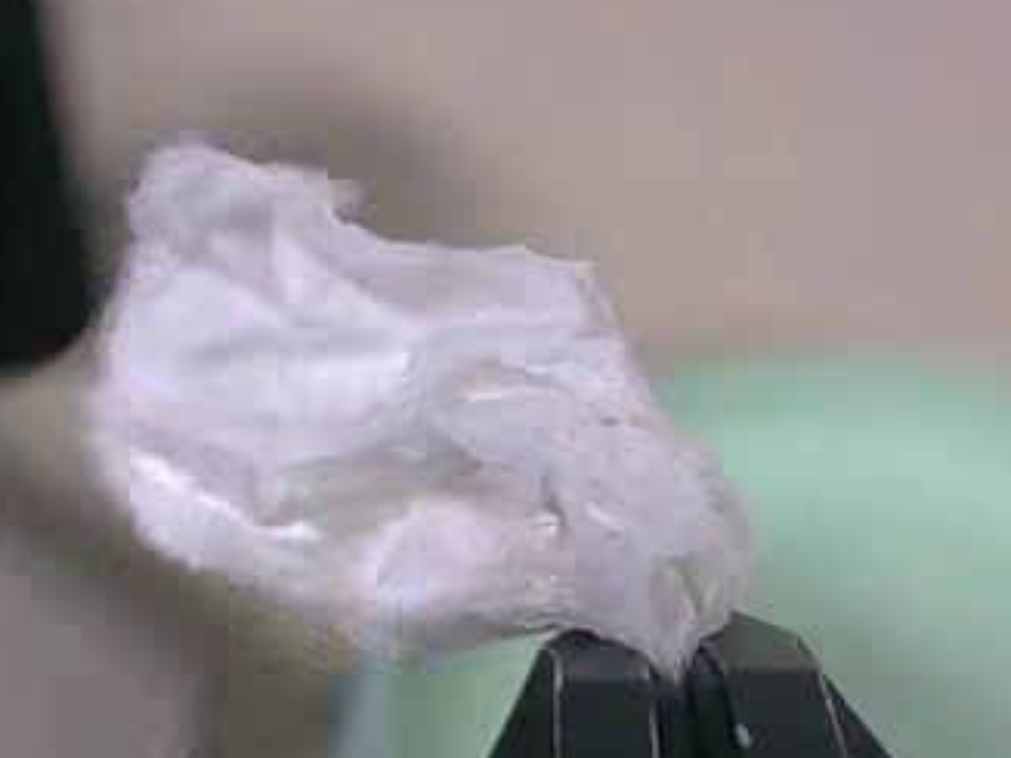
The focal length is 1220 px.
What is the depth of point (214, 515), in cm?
10.9
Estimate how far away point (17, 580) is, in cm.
23.0
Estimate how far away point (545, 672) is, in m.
0.088
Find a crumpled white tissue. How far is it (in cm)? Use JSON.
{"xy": [406, 450], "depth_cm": 10.4}
